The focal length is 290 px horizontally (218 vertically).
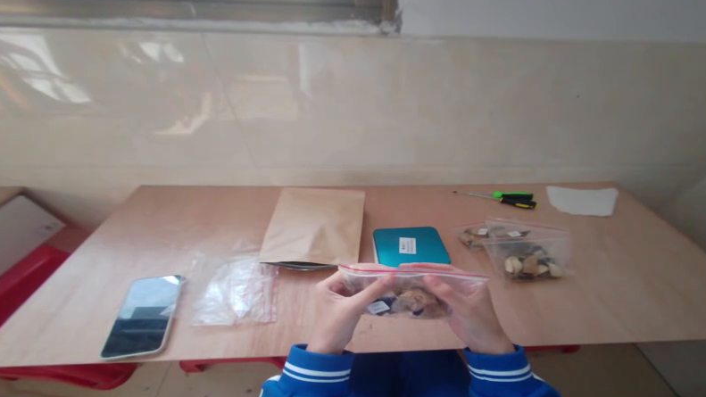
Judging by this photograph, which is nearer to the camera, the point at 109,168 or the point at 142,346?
the point at 142,346

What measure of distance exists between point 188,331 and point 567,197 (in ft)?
2.864

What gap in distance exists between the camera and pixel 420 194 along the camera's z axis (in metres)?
0.711

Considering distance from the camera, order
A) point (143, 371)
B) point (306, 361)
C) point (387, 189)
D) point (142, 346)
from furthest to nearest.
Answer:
1. point (143, 371)
2. point (387, 189)
3. point (142, 346)
4. point (306, 361)

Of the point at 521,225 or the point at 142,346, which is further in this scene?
the point at 521,225

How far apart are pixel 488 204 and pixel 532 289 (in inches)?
11.41

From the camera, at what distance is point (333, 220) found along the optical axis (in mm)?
544

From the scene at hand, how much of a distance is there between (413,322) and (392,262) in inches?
5.40

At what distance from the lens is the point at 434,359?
0.397 meters

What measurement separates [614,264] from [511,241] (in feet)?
0.687

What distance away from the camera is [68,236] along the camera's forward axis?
2.642 feet

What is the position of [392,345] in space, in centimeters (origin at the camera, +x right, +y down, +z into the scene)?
(5.7, 28.2, 36.4)

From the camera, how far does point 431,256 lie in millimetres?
484

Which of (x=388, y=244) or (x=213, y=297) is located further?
(x=388, y=244)

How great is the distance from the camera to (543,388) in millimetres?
211

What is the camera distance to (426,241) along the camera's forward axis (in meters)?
0.524

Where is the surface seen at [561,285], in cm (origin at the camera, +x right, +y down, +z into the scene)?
(36.8, 20.2, 44.9)

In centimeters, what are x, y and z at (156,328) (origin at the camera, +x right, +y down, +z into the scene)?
(-28.6, 25.1, 39.2)

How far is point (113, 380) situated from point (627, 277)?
1.384 metres

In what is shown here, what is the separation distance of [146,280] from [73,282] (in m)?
0.117

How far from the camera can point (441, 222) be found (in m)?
0.603

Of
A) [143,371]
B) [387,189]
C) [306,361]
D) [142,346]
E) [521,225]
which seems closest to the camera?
[306,361]

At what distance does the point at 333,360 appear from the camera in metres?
0.241
